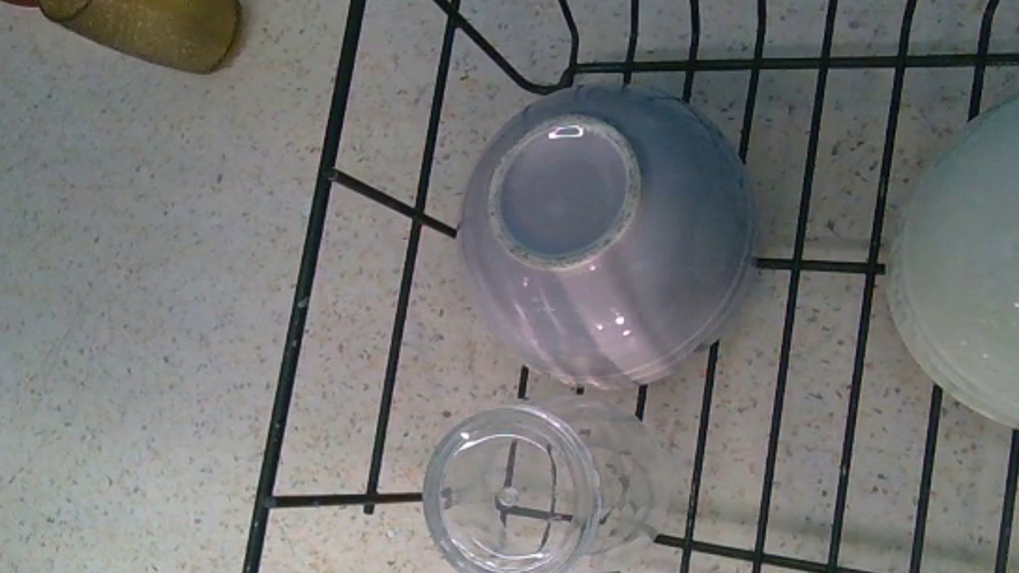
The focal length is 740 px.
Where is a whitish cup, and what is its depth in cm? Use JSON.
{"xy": [1012, 259], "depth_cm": 19.7}
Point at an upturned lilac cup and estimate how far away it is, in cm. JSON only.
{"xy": [605, 240], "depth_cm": 22.8}
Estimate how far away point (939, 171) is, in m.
0.23
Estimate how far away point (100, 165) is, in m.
0.44
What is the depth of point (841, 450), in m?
0.28
